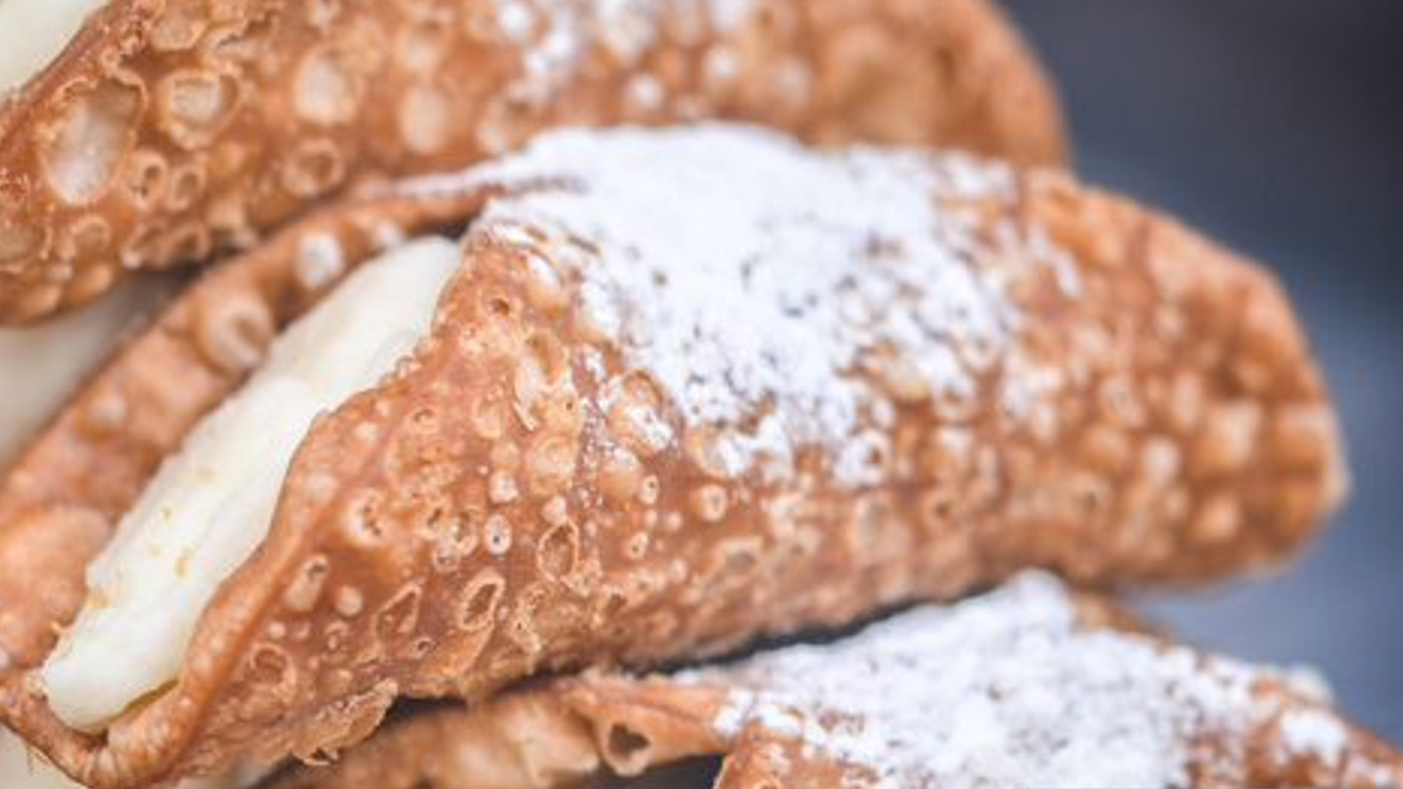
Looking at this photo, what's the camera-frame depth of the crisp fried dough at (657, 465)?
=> 22 cm
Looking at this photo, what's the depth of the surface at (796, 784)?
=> 22 cm
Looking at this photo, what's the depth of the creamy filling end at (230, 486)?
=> 21 cm
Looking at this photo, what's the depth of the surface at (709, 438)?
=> 22 cm
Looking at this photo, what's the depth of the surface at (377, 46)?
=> 23 cm
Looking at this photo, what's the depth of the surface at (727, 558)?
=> 23 cm
